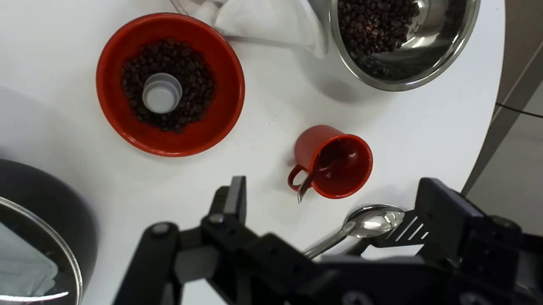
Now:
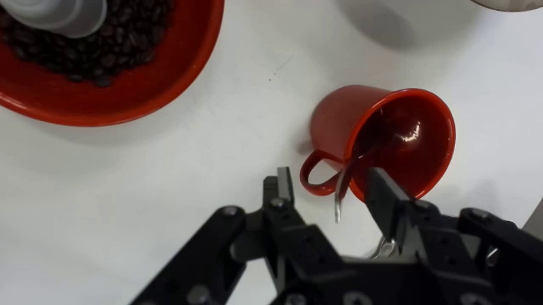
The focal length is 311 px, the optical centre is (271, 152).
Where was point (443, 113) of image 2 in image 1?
[364, 146]
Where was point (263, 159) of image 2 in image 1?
[266, 170]
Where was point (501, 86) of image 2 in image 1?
[418, 121]
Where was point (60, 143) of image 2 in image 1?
[151, 163]
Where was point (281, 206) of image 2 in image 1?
on the gripper
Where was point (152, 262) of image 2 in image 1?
hidden
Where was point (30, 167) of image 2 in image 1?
[135, 177]
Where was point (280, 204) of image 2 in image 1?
on the gripper
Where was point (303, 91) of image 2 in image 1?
[290, 129]
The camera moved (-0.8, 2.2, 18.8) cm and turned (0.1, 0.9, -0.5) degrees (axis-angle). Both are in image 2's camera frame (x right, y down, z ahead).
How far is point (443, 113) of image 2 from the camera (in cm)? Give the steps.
In image 1: (364, 146)
Lens distortion: small
Corrected for the turn = (364, 146) rotated by (-0.1, -0.9, 0.5) degrees = (359, 147)
Disparity in x = 359 - 443 = -84 px
Pixels from centre = 359 - 271 = 88 px
Depth = (focal length * move right - pixels from centre * move ahead) / disparity = (311 * (-0.8) - 88 * 18.8) / (-84) = (-248.8 - 1654.4) / (-84) = -1903.2 / (-84) = 22.7 cm
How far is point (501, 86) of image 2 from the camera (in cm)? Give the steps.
In image 1: (418, 121)
Lens distortion: small
Corrected for the turn = (418, 121) rotated by (-0.1, -0.9, 0.5) degrees = (412, 123)
Disparity in x = 412 - 501 = -89 px
Pixels from centre = 412 - 271 = 141 px
Depth = (focal length * move right - pixels from centre * move ahead) / disparity = (311 * (-0.8) - 141 * 18.8) / (-89) = (-248.8 - 2650.8) / (-89) = -2899.6 / (-89) = 32.6 cm
